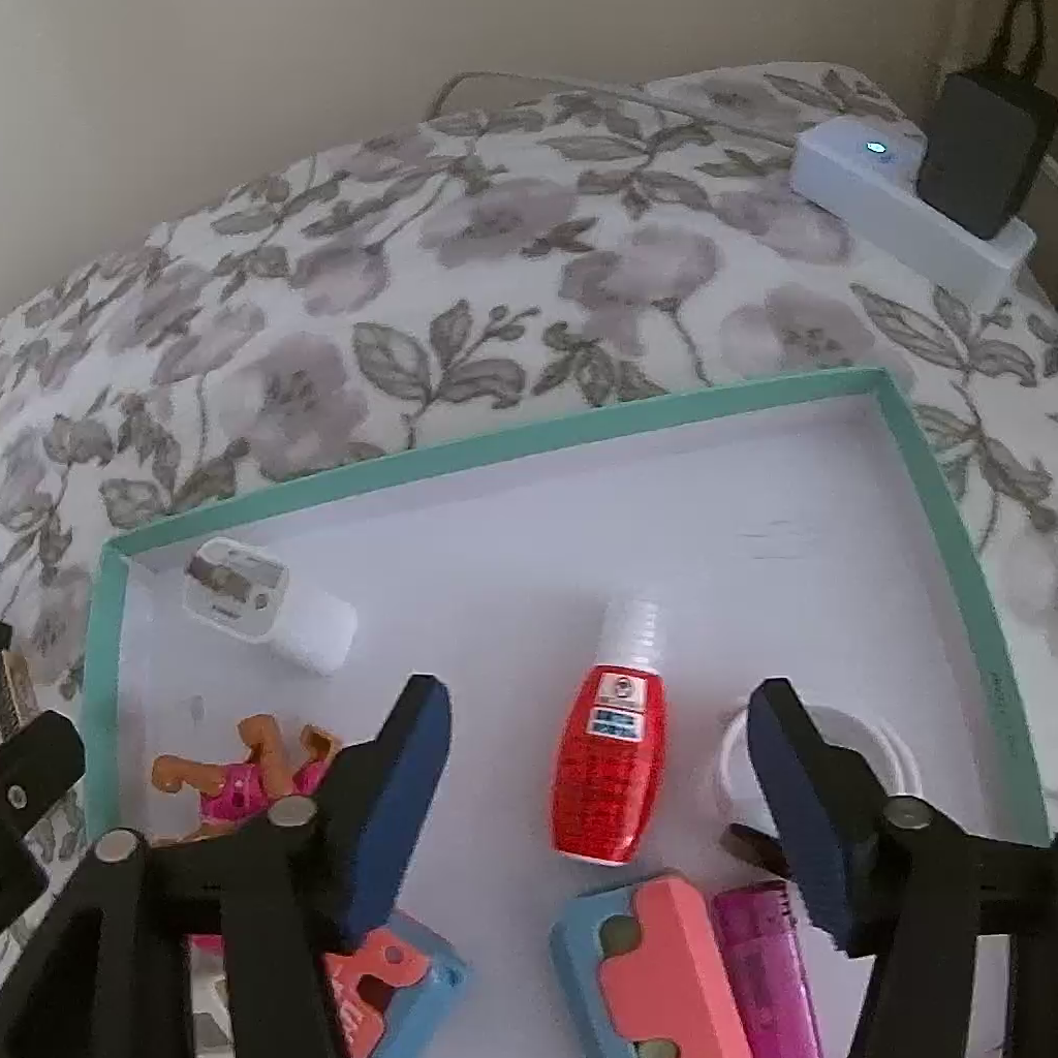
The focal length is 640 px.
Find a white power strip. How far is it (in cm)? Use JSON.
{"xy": [853, 167], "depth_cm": 23.3}
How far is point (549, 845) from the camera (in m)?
0.165
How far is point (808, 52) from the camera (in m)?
0.341
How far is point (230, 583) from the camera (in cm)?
16.3
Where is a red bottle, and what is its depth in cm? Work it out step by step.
Position in the image: (613, 746)
Edge pixels: (567, 721), (665, 740)
Size in the image = sqrt((665 - 567)^2 + (740 - 721)^2) = 100 px
Physical size ≈ 2.6 cm
Depth = focal length * physical size / size in the image = 640 * 2.6 / 100 = 16.6 cm
